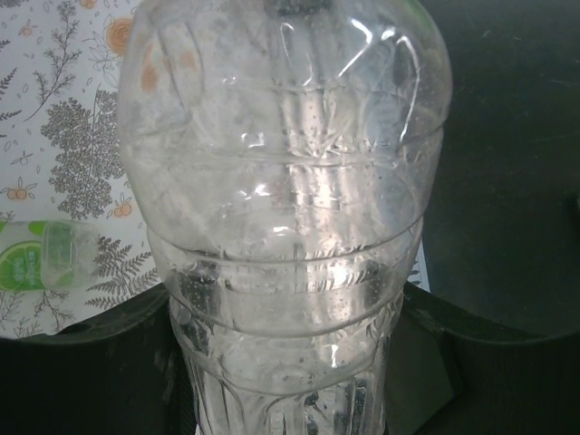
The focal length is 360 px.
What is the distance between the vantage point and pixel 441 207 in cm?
38.5

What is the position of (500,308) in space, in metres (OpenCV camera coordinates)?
(0.232, 0.098, 0.380)

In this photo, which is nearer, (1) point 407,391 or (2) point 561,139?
(1) point 407,391

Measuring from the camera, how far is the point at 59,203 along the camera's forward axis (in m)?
0.335

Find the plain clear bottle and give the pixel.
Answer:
(285,226)

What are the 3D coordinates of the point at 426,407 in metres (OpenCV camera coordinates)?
(0.031, 0.041, 0.077)

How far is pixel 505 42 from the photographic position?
41.9 cm

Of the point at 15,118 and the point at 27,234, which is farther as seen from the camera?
the point at 15,118

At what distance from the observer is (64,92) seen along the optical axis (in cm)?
34.7

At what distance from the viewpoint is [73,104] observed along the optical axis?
1.138 ft

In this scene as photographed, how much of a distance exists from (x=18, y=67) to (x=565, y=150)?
0.598m

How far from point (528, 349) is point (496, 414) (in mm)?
21

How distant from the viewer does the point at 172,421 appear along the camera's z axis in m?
0.098

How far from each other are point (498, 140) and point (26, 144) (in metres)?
0.497

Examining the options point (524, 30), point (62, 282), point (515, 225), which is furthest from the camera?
point (524, 30)

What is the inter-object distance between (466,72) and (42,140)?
1.506 feet

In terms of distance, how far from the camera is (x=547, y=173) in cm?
40.6

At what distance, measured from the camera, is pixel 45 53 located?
34.9 centimetres
